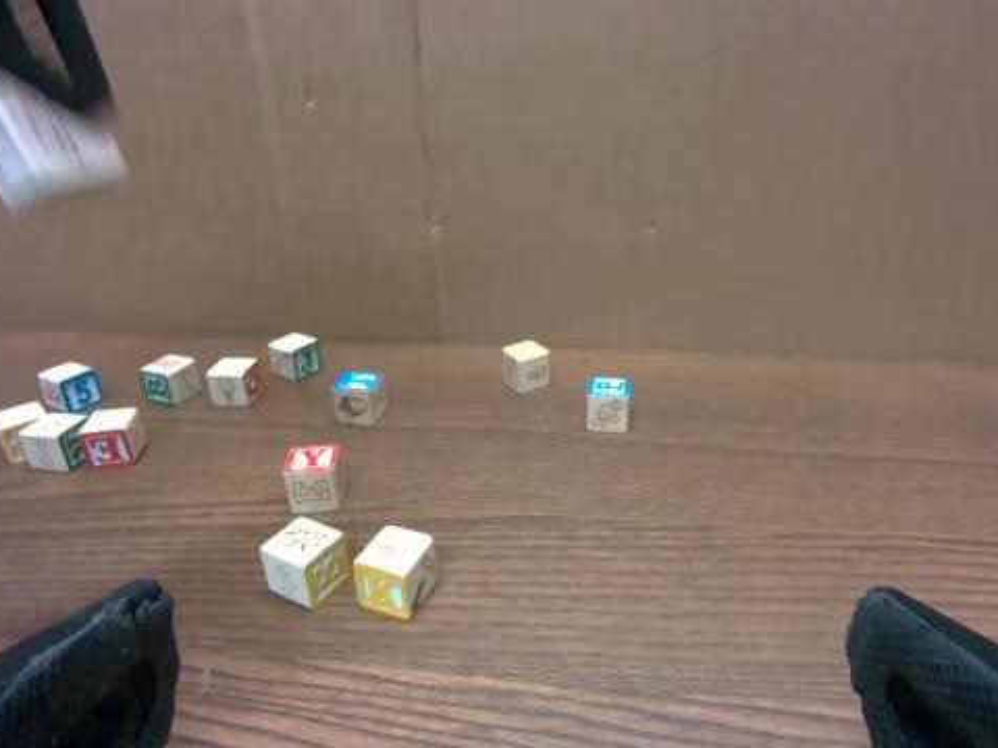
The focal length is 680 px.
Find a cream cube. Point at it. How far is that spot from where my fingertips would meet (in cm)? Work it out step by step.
Where the fingertips would meet: at (526, 618), depth ≈ 9.5 cm
Cream cube: at (306, 553), depth ≈ 33.5 cm
Ahead = object depth − fingertip depth = 33.5 − 9.5 = 24.0 cm
Right of the fingertips ≈ -11.0 cm
Down from the fingertips ≈ 5.6 cm
Distance = √(ahead² + right² + down²) = √(24.0² + (-11.0)² + 5.6²) = 27.0 cm
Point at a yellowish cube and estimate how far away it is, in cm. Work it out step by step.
Position in the image: (398, 559)
Opposite edges: (383, 613), (407, 530)
Span in the image = √((407 − 383)² + (613 − 530)²) = 86 px
Actual span ≈ 4.2 cm
Distance from the camera = focal length × actual span ÷ span in the image = 680 × 4.2 ÷ 86 = 33.2 cm
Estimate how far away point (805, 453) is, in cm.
46.2
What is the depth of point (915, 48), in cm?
49.7
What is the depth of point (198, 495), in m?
0.434
